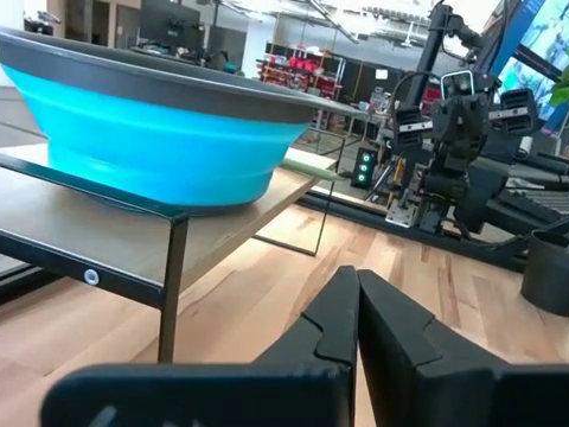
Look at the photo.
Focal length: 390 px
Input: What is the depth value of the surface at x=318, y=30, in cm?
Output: 342.9 centimetres
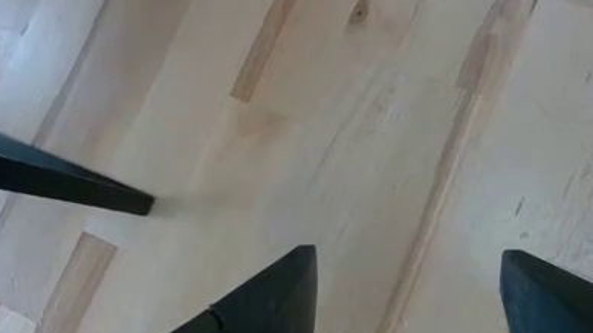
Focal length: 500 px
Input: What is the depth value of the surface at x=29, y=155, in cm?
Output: 29.1 centimetres
